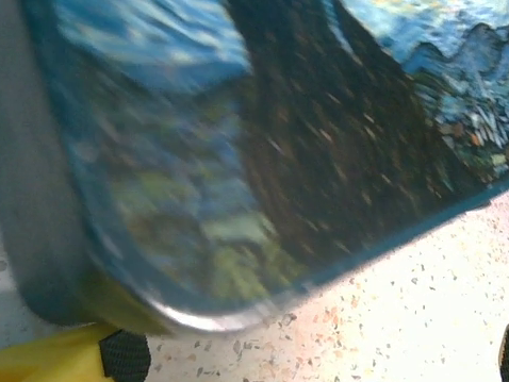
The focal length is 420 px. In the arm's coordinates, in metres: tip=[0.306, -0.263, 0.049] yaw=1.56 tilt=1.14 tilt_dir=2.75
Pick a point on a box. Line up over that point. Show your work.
Box: at (293, 96)
Spot straight below the gripper: (234, 361)
Gap right in the image ~ -0.034 m, after correcting for the viewing angle (in raw pixels, the point is right of the landing spot)
Gap up in the image ~ 0.028 m
Image right, in the arm's axes = (cos(yaw), sin(yaw)) = (cos(1.56), sin(1.56)) = (0.011, 1.000)
Image up, in the arm's axes = (-sin(yaw), cos(yaw)) = (-1.000, 0.011)
Move = gap right * image right + gap up * image up = -0.034 * (0.011, 1.000) + 0.028 * (-1.000, 0.011) = (-0.028, -0.034) m
New position = tip + move = (0.306, -0.263) + (-0.028, -0.034) = (0.278, -0.297) m
Length of the move = sqrt((-0.028)**2 + (-0.034)**2) = 0.044 m
Lined up to begin with (within 0.02 m)? 0.044 >= 0.02, so no
